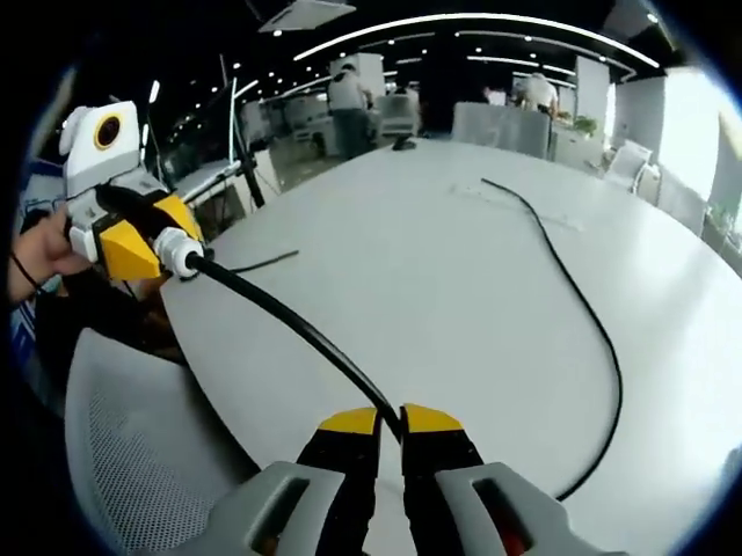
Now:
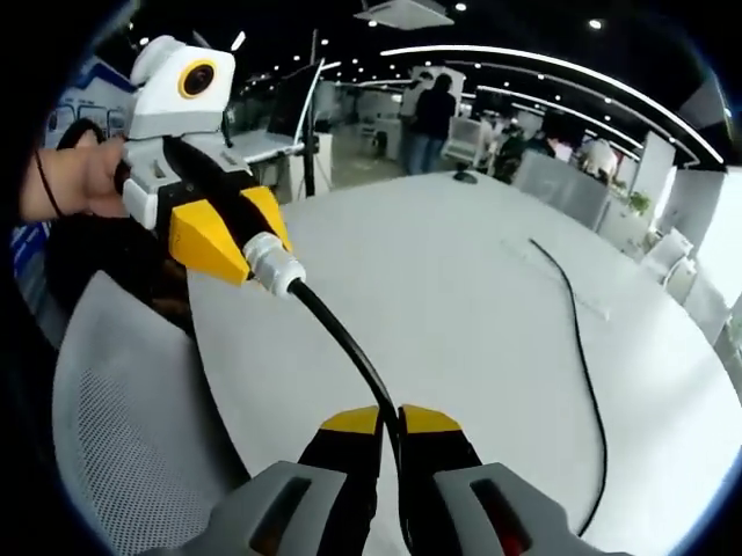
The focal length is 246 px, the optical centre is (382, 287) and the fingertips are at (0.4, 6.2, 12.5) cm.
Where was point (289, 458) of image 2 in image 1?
[288, 458]
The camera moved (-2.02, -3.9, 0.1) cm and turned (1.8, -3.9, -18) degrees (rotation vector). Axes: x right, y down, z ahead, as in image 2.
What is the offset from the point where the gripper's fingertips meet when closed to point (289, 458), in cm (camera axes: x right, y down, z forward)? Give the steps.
Same point in image 1: (288, 458)
Lens distortion: too large to triangulate
Depth ≈ 17.9 cm
Right of the camera ≈ -8.8 cm
Down from the camera ≈ 16.2 cm
From the fingertips = (right, down, depth) - fingertips = (-8.8, 16.2, 17.9) - (0.4, 6.2, 12.5) = (-9.2, 10.0, 5.4) cm
Between the fingers? no
